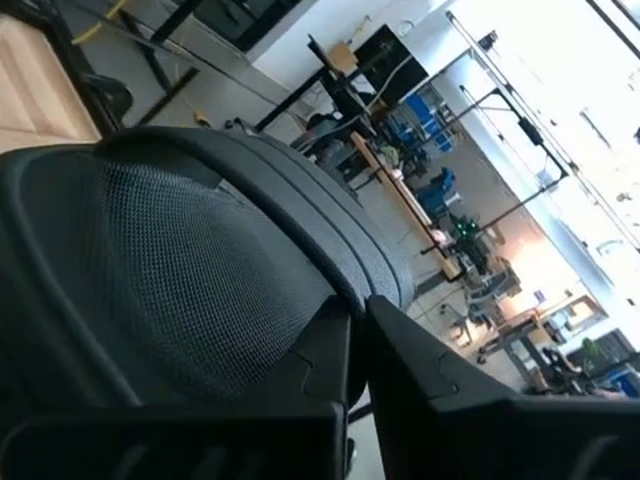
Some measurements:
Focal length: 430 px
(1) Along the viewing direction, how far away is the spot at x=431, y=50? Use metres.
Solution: Roughly 4.653 m.
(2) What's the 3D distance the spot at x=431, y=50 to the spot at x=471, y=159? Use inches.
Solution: I get 56.4 in.
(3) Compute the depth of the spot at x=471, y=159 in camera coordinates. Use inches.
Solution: 160.3 in or so.
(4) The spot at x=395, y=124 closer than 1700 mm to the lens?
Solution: no
